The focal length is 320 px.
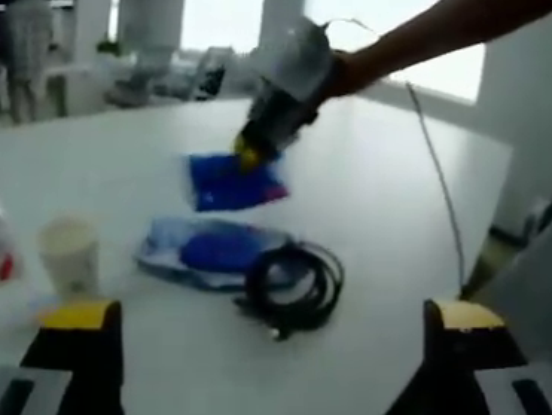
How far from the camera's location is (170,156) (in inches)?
27.42

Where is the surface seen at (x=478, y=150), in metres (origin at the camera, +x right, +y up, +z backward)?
(0.894, 0.224, -1.168)

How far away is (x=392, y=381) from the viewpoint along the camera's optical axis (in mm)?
255

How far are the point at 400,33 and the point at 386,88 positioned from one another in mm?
2352

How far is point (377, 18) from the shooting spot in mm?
2242

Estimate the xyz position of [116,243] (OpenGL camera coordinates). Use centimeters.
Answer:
(-21.6, -5.3, -39.1)

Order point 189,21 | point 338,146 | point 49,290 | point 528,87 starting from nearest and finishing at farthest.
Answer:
1. point 49,290
2. point 338,146
3. point 528,87
4. point 189,21

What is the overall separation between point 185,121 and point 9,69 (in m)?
2.09

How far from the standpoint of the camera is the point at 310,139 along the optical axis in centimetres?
96.0

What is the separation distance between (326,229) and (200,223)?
7.73 inches

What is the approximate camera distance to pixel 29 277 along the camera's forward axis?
0.959 ft

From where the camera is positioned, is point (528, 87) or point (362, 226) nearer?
point (362, 226)

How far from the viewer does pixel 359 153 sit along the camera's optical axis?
2.889 feet

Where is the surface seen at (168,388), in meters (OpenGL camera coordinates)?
(-0.089, -0.158, -0.227)

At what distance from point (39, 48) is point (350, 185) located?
102.61 inches

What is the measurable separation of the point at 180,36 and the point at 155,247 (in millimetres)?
4710

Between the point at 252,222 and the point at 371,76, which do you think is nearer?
the point at 371,76

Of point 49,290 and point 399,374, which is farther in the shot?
point 49,290

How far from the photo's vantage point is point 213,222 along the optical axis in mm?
448

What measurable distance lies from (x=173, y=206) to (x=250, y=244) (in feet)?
0.55

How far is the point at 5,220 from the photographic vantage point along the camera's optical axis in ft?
0.68

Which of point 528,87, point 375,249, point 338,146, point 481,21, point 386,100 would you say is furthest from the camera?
point 386,100

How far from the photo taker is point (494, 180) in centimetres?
82.2
